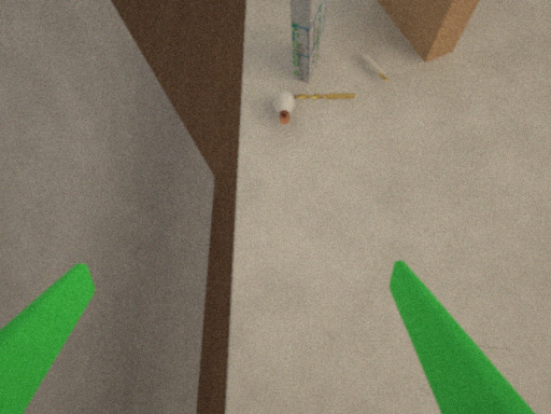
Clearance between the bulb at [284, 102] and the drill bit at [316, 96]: 7 mm
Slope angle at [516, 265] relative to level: 0 deg
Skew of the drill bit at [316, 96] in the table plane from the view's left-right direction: 3 deg
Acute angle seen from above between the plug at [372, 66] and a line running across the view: 57 deg
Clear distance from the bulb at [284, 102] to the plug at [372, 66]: 108 mm
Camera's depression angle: 69 deg
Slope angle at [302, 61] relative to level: 90 deg
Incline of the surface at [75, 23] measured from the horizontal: 90 deg
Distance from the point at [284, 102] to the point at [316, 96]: 49 mm
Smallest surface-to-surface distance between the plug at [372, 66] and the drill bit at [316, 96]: 39 mm
